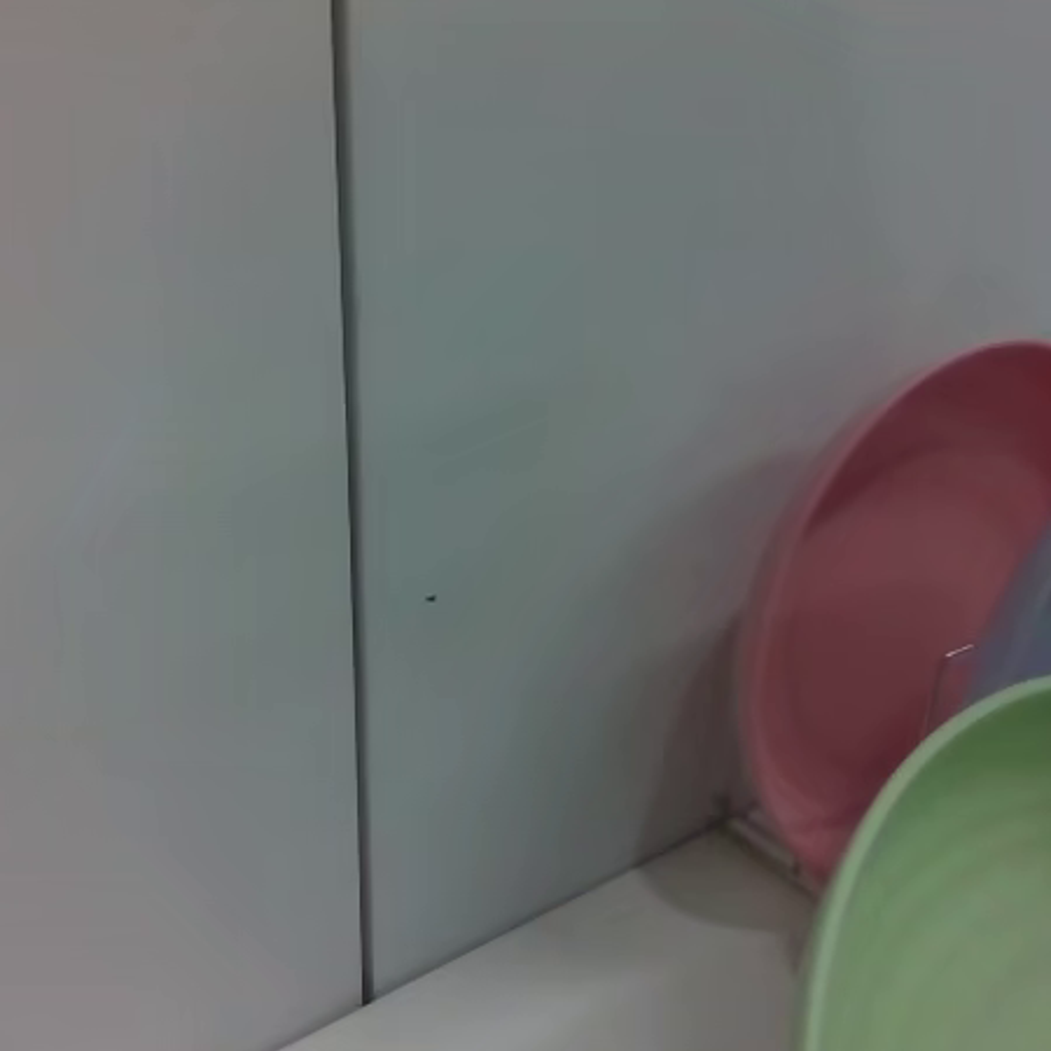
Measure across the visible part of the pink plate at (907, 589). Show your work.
Real span ≈ 17.1 cm
Opposite edges: (750, 778), (1049, 345)
Apparent span = sqrt((1049 - 750)^2 + (778 - 345)^2) = 526 px
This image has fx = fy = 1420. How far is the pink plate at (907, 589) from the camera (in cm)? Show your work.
Depth = focal length * real span / apparent span = 1420 * 17.1 / 526 = 46.2 cm
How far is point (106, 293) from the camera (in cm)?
32.3
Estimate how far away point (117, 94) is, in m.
0.310
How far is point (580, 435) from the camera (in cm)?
43.1
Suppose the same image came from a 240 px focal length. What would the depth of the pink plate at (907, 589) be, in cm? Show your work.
Depth = focal length * real span / apparent span = 240 * 17.1 / 526 = 7.8 cm
